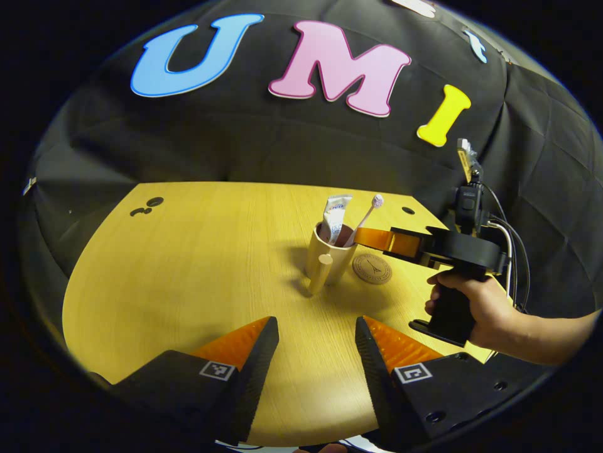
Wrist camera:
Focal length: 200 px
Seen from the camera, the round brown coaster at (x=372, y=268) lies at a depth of 39.9 cm.
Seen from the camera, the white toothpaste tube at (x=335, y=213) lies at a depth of 31.8 cm.
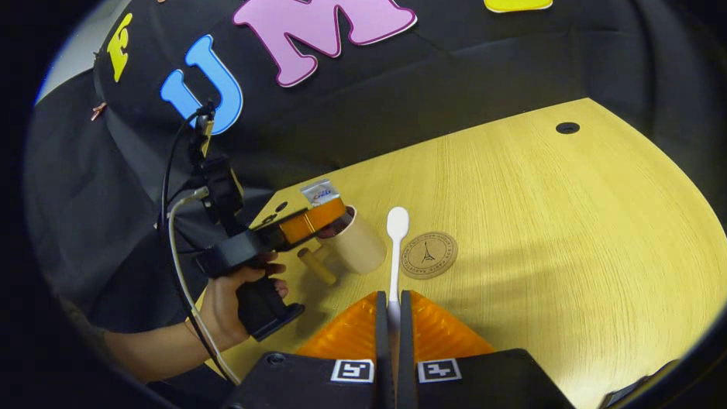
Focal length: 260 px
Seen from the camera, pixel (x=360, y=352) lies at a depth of 8.6 cm.
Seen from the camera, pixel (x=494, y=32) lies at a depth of 33.3 cm.
